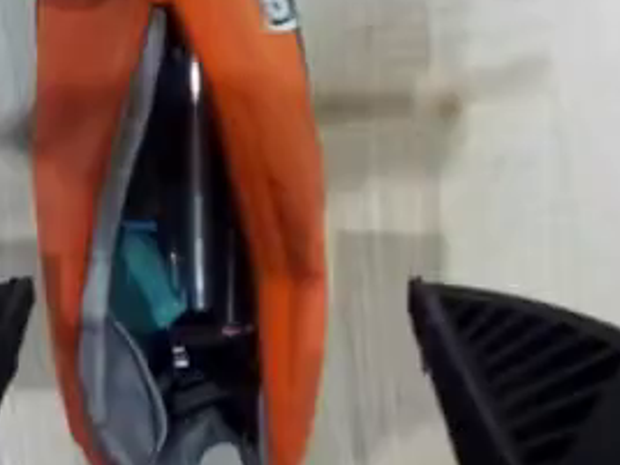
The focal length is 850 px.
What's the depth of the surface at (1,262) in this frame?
32.3 cm
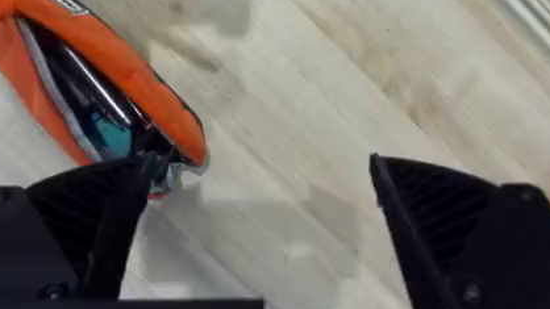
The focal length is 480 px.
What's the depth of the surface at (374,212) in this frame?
46.9 cm
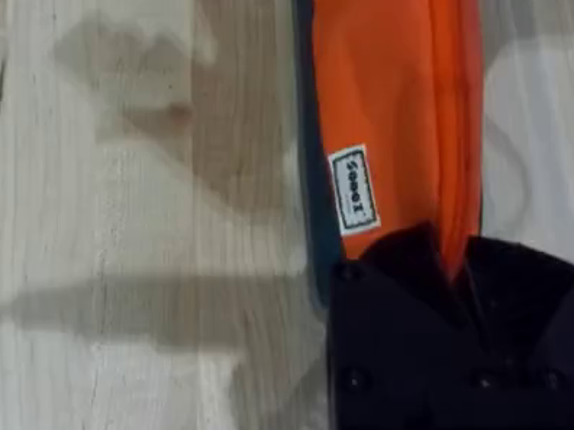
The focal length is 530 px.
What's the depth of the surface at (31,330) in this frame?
24.2 cm
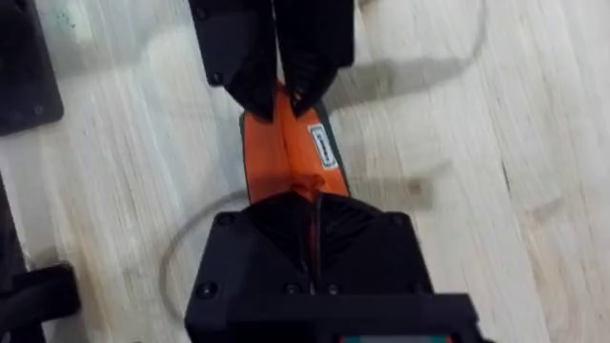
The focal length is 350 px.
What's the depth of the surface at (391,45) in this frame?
32.3 cm
